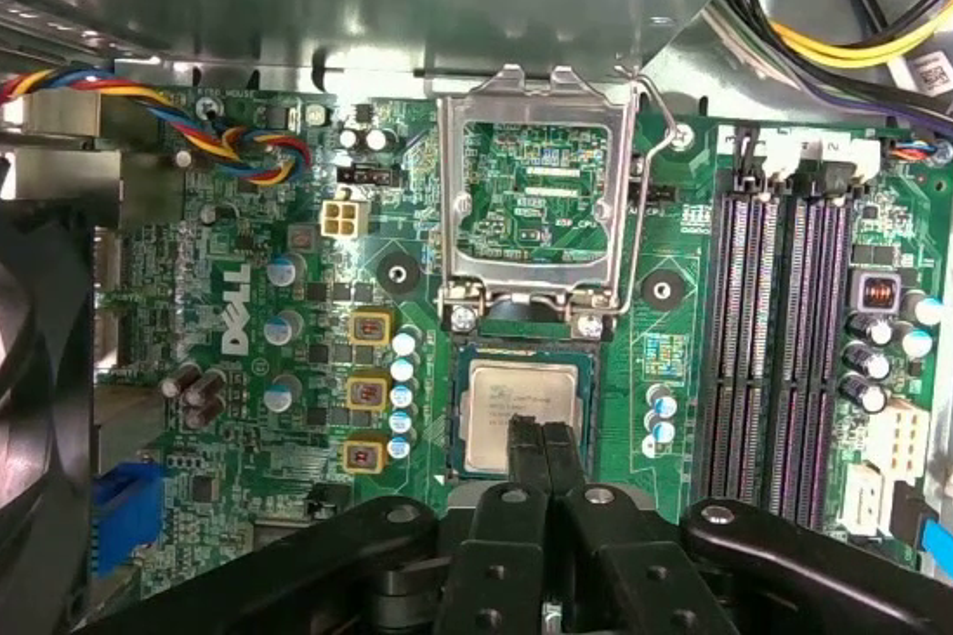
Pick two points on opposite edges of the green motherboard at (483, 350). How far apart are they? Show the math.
Physical size ≈ 23.5 cm
Edge pixels: (122, 341), (933, 363)
Size in pixels = √((933 − 122)² + (363 − 341)²) = 811 px
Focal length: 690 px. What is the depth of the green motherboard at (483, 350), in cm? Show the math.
Depth = focal length × physical size / size in pixels = 690 × 23.5 / 811 = 20.0 cm
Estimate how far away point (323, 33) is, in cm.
15.2
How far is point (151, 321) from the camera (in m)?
0.20
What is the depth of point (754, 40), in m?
0.18
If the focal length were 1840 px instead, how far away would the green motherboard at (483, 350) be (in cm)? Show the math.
Depth = focal length × physical size / size in pixels = 1840 × 23.5 / 811 = 53.3 cm
